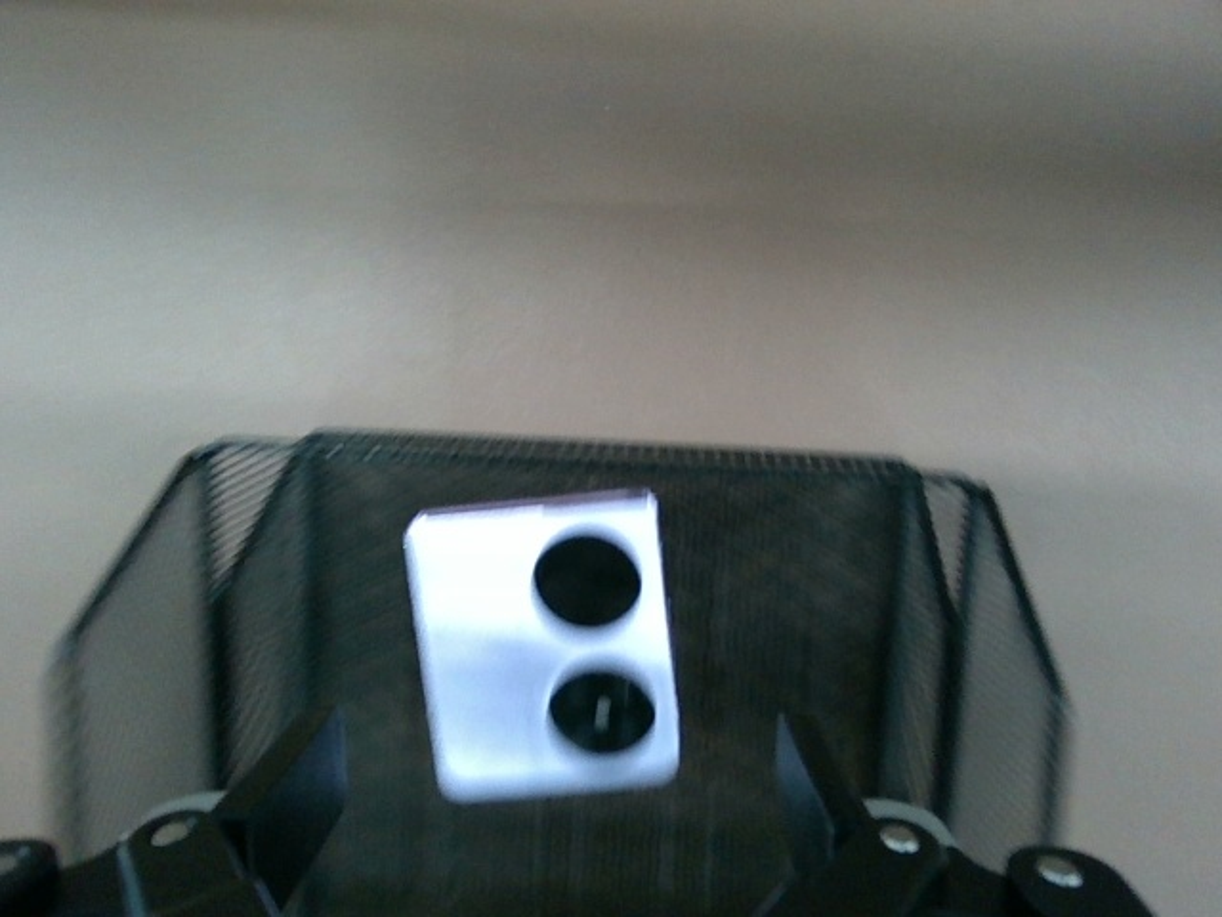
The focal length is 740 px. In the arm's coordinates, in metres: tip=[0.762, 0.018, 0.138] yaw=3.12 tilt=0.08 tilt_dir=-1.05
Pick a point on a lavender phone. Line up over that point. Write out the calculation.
Lavender phone: pixel (556, 751)
Going straight down, the gripper lands at: (583, 659)
Offset right in the picture ≈ -0.008 m
Offset up in the picture ≈ -0.027 m
Picture right, in the arm's axes = (cos(yaw), sin(yaw)) = (cos(3.12), sin(3.12)) = (-1.000, 0.022)
Picture up, in the arm's axes = (-sin(yaw), cos(yaw)) = (-0.022, -1.000)
Move = offset right · picture right + offset up · picture up = -0.008 · (-1.000, 0.022) + (-0.027) · (-0.022, -1.000) = (0.009, 0.027) m
Goal = tip + move = (0.762, 0.018) + (0.009, 0.027) = (0.771, 0.045) m
Distance to move = √(0.009² + 0.027²) = 0.028 m
Lined up before the move (within 0.02 m)? 0.028 ≥ 0.02, so no
